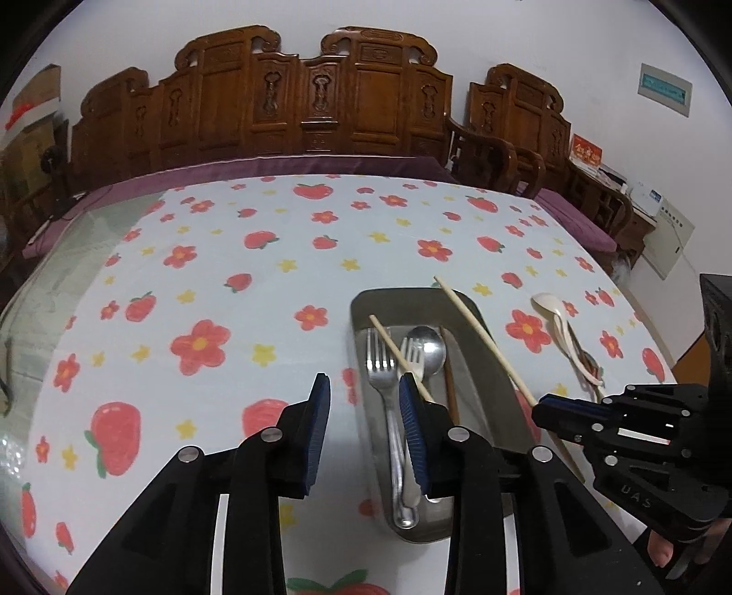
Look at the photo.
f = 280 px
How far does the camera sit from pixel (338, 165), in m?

About 0.966m.

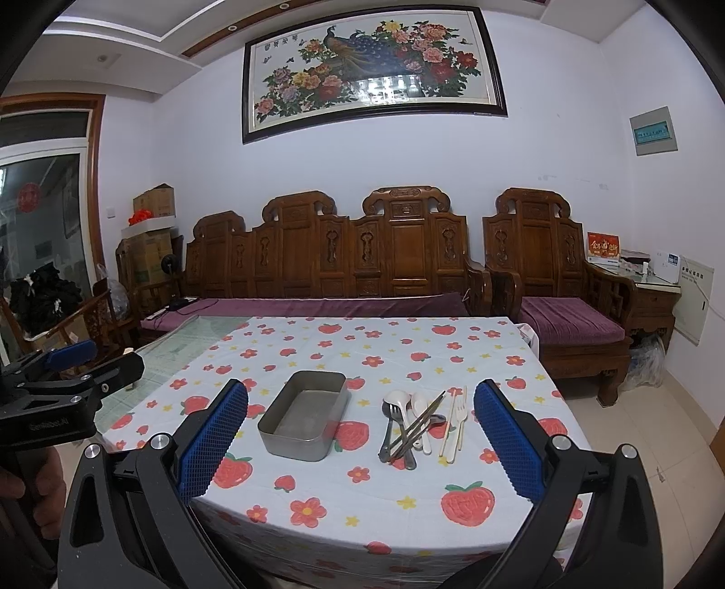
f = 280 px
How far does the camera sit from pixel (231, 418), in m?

About 0.098m.

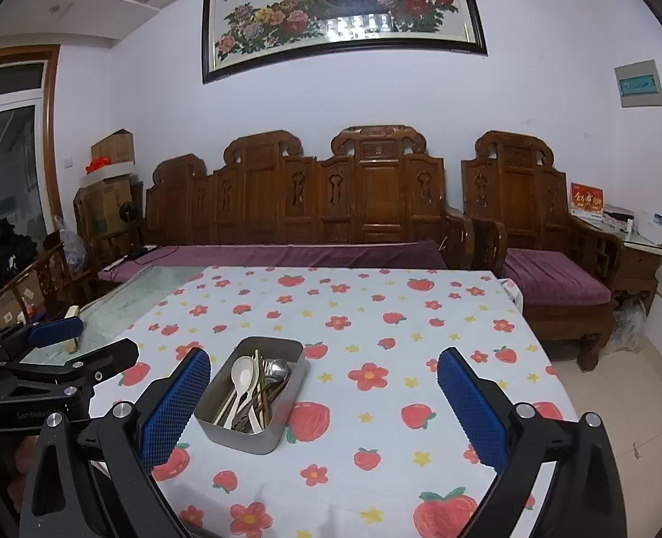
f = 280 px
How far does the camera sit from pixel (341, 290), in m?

About 0.773m.

